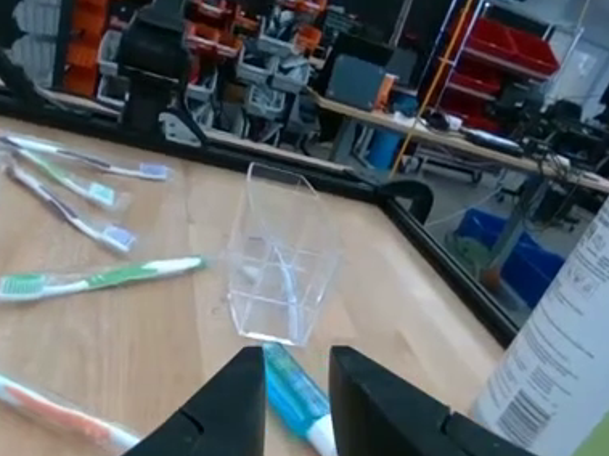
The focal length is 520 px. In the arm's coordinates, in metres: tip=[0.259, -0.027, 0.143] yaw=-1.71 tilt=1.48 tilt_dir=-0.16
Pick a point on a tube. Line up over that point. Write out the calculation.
Tube: at (294, 399)
Where the gripper would land: below the picture
Gap right in the picture ≈ 0.057 m
Gap up in the picture ≈ 0.161 m
Picture right, in the arm's axes = (cos(yaw), sin(yaw)) = (cos(-1.71), sin(-1.71)) = (-0.139, -0.990)
Picture up, in the arm's axes = (-sin(yaw), cos(yaw)) = (0.990, -0.139)
Move = gap right × picture right + gap up × picture up = 0.057 × (-0.139, -0.990) + 0.161 × (0.990, -0.139) = (0.151, -0.079) m
Target = tip + move = (0.259, -0.027) + (0.151, -0.079) = (0.410, -0.106) m
Length of the move = √(0.151² + (-0.079)²) = 0.170 m
Lined up to begin with (within 0.02 m)? 0.170 ≥ 0.02, so no
